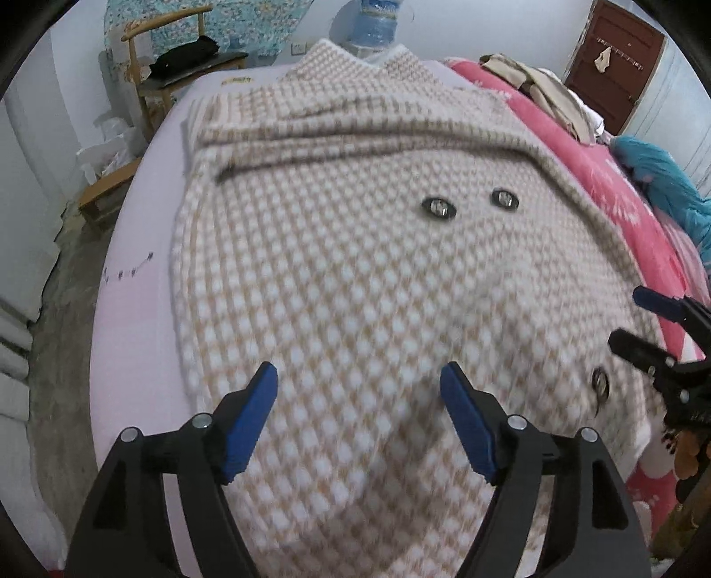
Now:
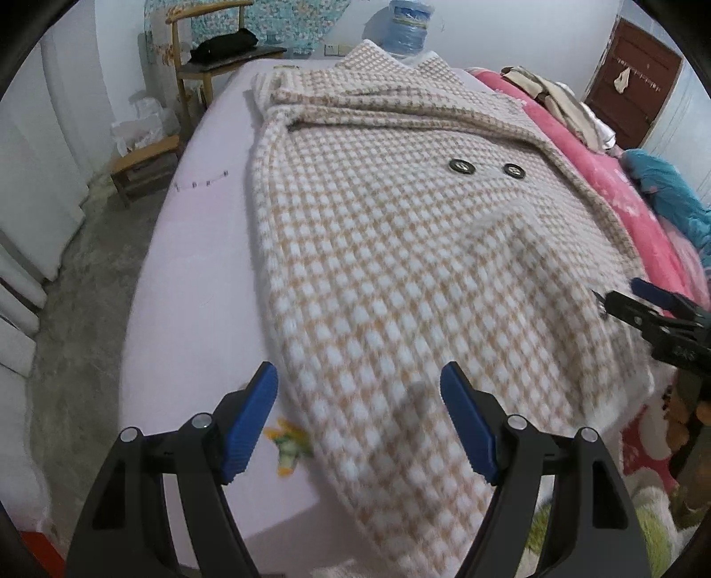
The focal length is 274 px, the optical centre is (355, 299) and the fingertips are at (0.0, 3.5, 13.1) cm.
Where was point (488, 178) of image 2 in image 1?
[472, 224]
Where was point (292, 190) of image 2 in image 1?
[216, 289]
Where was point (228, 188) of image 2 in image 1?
[153, 277]
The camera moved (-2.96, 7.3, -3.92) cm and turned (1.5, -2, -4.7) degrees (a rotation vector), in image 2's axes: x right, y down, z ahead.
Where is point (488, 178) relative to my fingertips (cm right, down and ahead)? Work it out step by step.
Match in image 1: (472, 224)
Lens distortion: too large to triangulate
Depth ≈ 22.8 cm
Right of the camera ≈ 13.0 cm
Down from the camera ≈ -11.9 cm
From the fingertips = (right, down, depth) - fingertips = (13.0, -11.9, 22.8) - (0.0, 3.5, 13.1) = (13.0, -15.4, 9.7) cm
Between the fingers? no
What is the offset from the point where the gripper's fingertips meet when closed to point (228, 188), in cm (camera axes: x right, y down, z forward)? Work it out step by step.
Match in image 1: (153, 277)
Lens distortion: too large to triangulate
Depth ≈ 20.5 cm
Right of the camera ≈ -11.0 cm
Down from the camera ≈ -9.6 cm
From the fingertips = (right, down, depth) - fingertips = (-11.0, -9.6, 20.5) - (0.0, 3.5, 13.1) = (-11.0, -13.1, 7.4) cm
Between the fingers? no
